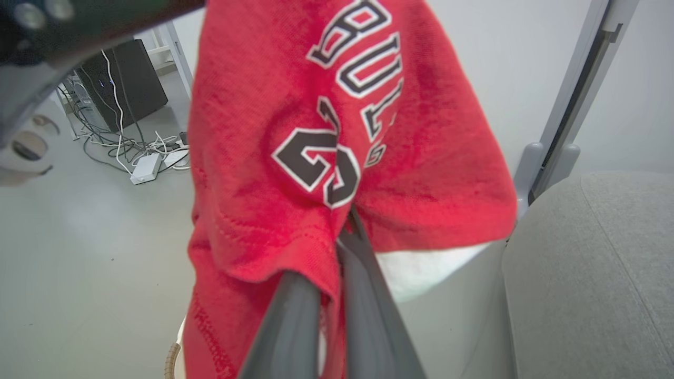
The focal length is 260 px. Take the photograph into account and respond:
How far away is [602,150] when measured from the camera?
58.3 cm

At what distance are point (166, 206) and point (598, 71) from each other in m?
1.292

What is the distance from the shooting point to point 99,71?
137.2 centimetres

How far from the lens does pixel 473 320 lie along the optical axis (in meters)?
0.538

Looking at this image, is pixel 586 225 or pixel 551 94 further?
pixel 551 94

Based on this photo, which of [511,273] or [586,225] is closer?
[586,225]

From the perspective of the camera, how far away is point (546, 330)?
1.003 ft

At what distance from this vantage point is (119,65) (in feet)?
5.032

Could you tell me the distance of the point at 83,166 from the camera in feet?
4.128

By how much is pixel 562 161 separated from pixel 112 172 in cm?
170.6

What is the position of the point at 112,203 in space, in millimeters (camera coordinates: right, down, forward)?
(-874, 56, 983)

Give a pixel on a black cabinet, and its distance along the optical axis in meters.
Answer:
[129, 85], 1.632 meters

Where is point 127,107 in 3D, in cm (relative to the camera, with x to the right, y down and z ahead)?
(-131.4, -51.9, 158.6)

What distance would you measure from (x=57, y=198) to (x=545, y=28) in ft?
5.770

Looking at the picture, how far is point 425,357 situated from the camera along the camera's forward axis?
1.608 ft

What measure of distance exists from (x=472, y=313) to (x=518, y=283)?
18.3cm

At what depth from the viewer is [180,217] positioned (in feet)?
2.895
